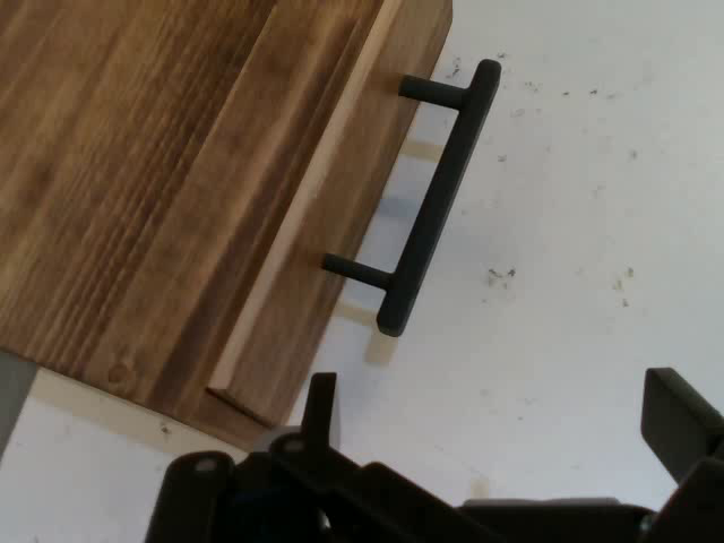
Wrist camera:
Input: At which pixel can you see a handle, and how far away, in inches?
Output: <436, 216>, 15.3 in
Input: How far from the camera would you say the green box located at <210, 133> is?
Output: I don't see any green box in this image.
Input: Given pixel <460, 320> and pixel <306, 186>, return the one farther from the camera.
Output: Pixel <460, 320> sits farther back.
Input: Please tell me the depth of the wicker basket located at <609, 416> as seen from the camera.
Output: I can't tell, because I don't see any wicker basket.
